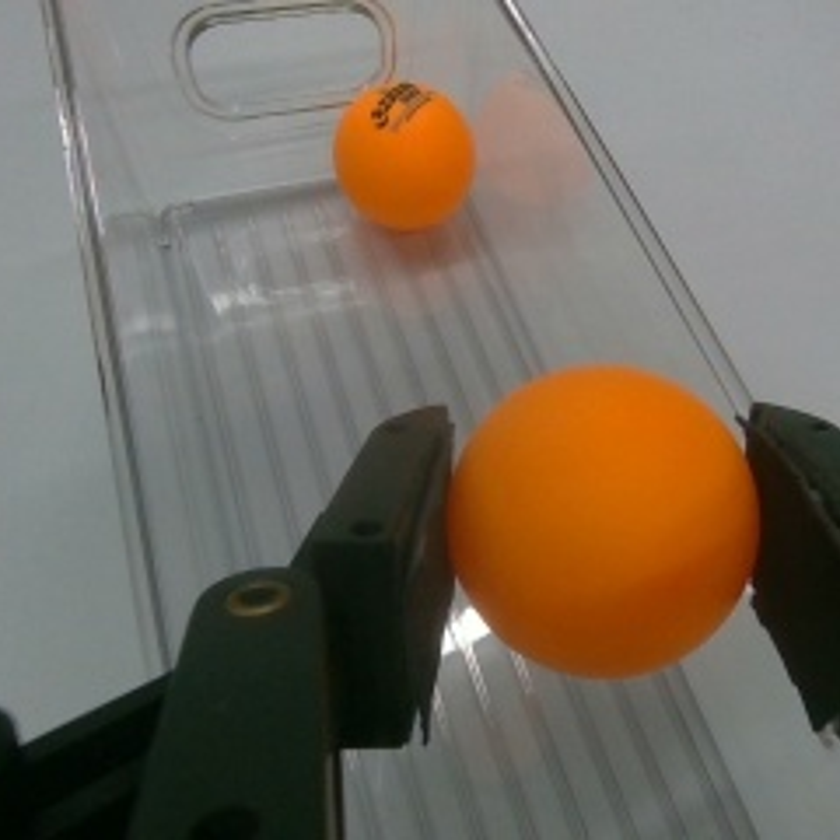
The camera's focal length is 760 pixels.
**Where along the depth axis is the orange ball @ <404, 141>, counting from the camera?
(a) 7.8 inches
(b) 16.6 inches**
(a) 7.8 inches

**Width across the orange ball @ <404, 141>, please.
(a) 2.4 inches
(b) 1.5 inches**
(b) 1.5 inches

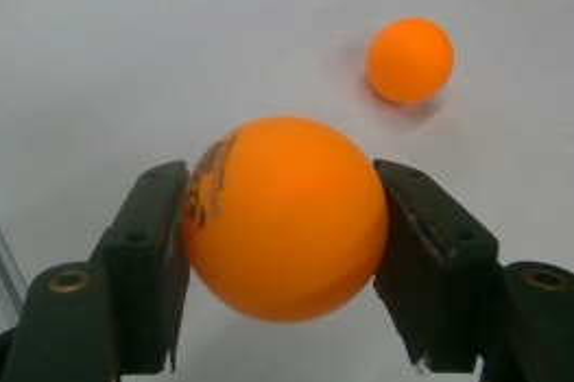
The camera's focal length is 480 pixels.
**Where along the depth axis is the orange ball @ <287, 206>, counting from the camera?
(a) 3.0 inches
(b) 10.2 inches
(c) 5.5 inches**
(a) 3.0 inches

